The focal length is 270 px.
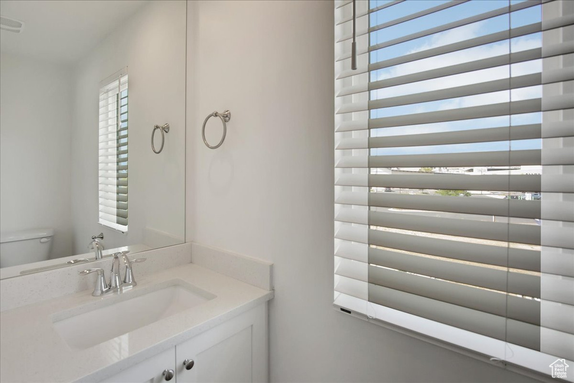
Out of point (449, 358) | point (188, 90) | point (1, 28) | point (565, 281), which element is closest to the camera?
point (565, 281)

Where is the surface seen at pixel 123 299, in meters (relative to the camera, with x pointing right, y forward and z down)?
(-0.68, 1.12, 0.45)

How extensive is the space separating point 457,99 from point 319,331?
90cm

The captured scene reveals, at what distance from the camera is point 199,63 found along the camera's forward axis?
1.50m

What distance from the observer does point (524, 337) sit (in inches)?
24.7

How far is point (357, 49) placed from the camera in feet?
2.94

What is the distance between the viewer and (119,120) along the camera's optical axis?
1.32 metres

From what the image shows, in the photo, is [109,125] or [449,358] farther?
[109,125]

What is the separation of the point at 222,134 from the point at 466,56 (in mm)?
1026

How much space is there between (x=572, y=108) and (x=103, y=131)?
1.63 metres

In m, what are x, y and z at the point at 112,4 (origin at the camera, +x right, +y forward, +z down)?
(-0.83, 1.27, -0.89)

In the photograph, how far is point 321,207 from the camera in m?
1.00

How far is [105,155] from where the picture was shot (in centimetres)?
127

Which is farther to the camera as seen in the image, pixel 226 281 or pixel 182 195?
pixel 182 195

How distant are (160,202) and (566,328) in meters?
1.59

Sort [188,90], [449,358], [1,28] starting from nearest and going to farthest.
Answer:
[449,358] < [1,28] < [188,90]

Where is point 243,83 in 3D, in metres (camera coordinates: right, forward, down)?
(-0.20, 1.25, -0.50)

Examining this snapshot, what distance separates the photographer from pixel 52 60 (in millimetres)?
1115

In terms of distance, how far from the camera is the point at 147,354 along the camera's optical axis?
0.76 metres

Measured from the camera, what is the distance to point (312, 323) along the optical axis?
104 centimetres

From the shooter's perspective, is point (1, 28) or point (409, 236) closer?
point (409, 236)

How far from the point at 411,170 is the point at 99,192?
1329 millimetres

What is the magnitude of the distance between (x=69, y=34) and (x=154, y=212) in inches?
34.4
